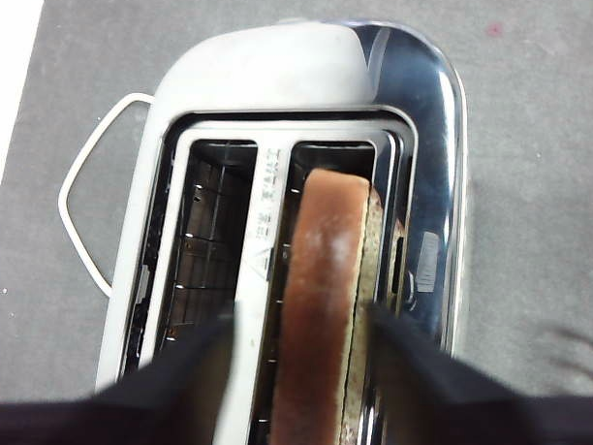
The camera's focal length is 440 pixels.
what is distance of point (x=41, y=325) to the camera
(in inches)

18.9

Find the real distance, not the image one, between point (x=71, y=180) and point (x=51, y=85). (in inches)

5.1

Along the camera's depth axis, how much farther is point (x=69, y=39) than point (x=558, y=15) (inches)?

8.1

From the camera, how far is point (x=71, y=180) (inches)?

19.5

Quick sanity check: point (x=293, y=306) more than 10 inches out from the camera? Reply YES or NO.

NO

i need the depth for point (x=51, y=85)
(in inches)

20.9

